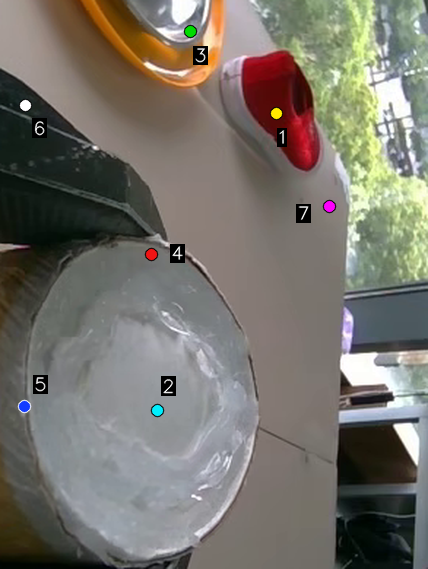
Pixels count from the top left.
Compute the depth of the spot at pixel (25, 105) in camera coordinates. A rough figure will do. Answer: ~7 centimeters
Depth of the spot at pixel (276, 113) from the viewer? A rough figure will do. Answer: ~57 centimeters
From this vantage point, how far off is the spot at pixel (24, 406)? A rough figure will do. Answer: ~7 centimeters
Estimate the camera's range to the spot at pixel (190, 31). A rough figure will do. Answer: ~47 centimeters
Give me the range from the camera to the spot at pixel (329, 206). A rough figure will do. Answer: ~81 centimeters
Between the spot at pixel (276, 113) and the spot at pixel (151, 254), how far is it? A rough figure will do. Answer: ~50 centimeters
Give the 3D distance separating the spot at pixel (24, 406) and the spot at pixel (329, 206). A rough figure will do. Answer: ~78 centimeters
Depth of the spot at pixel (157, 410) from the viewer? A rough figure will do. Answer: ~9 centimeters
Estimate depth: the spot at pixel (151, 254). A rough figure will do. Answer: ~9 centimeters
